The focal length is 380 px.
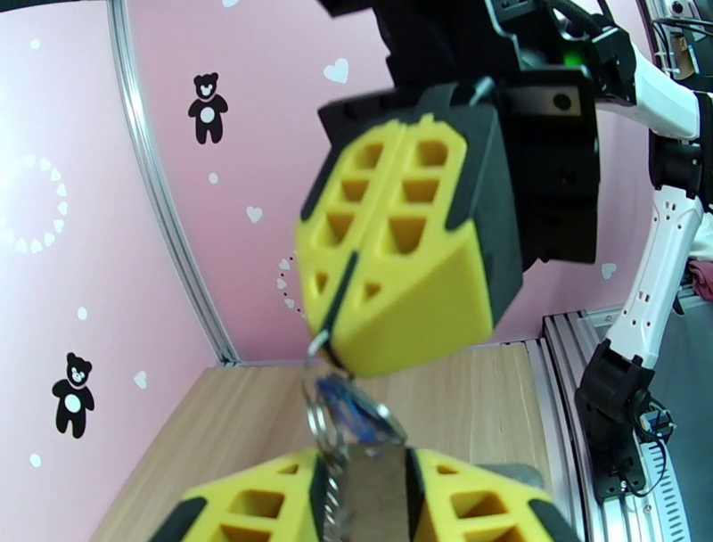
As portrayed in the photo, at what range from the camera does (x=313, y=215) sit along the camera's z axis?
0.332ft

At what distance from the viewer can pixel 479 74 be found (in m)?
0.111

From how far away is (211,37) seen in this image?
0.566 meters

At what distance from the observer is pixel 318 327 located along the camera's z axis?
8.3 cm

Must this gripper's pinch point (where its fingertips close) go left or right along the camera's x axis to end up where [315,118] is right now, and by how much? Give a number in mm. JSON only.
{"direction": "left", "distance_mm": 88}

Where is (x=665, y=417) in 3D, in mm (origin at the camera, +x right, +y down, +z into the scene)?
(417, 190, 352)

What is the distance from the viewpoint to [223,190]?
2.327 ft

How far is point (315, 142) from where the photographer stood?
0.627 metres

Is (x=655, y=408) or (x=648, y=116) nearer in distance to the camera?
(x=648, y=116)

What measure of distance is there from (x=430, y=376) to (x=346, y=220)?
0.560 metres

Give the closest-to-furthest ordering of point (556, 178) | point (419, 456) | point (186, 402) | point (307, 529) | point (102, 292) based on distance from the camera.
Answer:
point (307, 529), point (419, 456), point (556, 178), point (102, 292), point (186, 402)

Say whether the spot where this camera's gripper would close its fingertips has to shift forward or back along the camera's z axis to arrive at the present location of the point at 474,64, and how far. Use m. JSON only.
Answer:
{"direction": "forward", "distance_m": 0.019}

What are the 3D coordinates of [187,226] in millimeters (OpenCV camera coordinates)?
(-399, -120, 768)

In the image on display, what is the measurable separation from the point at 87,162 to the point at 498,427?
2.833 ft

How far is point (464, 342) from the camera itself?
0.090m

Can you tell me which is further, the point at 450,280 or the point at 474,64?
the point at 474,64

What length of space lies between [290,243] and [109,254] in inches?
14.90

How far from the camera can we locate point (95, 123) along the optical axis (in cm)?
56.2

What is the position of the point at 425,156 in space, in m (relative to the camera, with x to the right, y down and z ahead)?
(0.016, -0.033, 0.095)

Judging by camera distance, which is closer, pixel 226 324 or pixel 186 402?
pixel 186 402

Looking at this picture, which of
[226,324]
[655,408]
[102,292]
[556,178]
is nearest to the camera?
[556,178]

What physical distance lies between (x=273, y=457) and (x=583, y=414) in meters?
0.465

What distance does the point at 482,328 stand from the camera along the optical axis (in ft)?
0.291

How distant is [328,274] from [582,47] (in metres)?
0.191

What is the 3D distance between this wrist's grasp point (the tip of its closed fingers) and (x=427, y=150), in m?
0.084

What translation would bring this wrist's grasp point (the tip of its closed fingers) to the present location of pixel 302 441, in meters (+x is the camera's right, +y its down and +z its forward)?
(-0.100, 0.205, 0.455)

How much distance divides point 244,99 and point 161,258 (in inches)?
15.42
